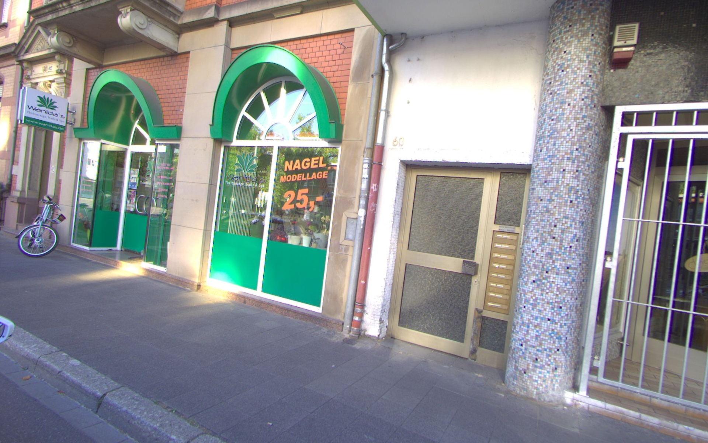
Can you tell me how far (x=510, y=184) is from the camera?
4.19 metres

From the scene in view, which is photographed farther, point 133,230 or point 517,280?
point 133,230

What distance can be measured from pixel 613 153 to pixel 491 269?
1.64 m

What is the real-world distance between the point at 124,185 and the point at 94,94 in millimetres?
1869

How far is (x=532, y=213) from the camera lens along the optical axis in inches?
140

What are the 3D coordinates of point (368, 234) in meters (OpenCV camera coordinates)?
(0.16, 0.04, 4.53)

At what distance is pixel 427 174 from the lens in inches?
182

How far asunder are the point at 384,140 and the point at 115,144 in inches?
256

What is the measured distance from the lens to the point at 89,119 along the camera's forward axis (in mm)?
7399

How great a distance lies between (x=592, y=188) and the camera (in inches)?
133

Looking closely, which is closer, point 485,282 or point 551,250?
point 551,250

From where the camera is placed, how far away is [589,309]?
11.7 ft

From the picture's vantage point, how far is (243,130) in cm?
602

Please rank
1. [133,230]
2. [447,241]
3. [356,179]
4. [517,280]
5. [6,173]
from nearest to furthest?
[517,280], [447,241], [356,179], [133,230], [6,173]

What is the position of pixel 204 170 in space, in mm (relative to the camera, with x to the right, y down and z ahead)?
(-2476, -966, 5952)

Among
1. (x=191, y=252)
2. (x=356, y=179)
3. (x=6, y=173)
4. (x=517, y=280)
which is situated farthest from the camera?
(x=6, y=173)

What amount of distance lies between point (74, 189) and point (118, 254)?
168cm

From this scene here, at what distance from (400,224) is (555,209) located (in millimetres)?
1865

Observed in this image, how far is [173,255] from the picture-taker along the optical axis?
20.4ft

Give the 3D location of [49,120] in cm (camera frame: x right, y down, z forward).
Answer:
(-641, -224, 762)

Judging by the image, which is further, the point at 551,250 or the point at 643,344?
the point at 643,344

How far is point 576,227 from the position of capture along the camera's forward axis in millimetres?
3322

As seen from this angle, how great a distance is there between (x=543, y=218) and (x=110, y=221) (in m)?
8.41
